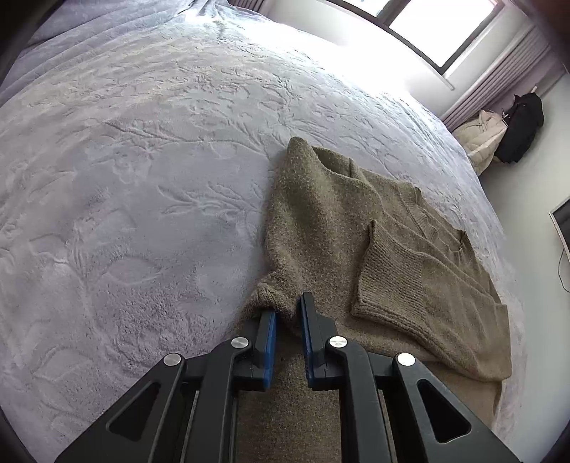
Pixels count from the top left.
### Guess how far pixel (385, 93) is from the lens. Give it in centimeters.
approx. 56.6 centimeters

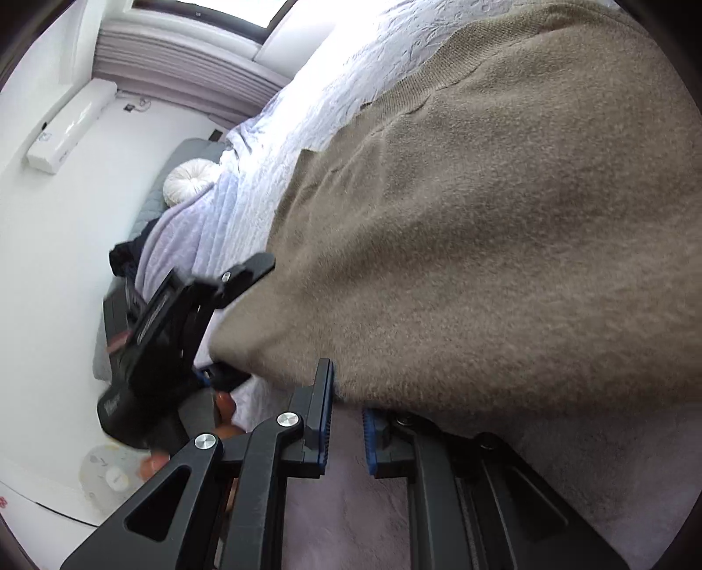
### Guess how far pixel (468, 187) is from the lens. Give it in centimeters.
approx. 10.3 centimeters

